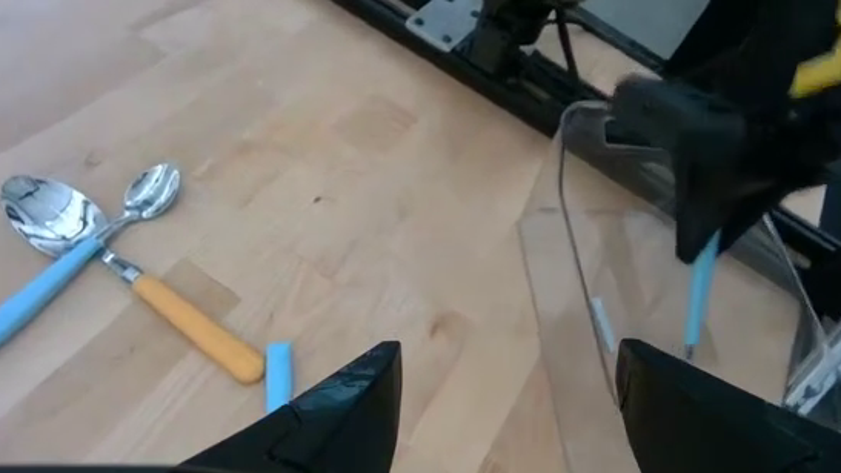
jaw tips to the light-blue handle at x=11, y=315 forward along the gripper's axis (millimeters) = 155
sideways move to the light-blue handle at x=11, y=315 (millimeters; positive means right) = -261
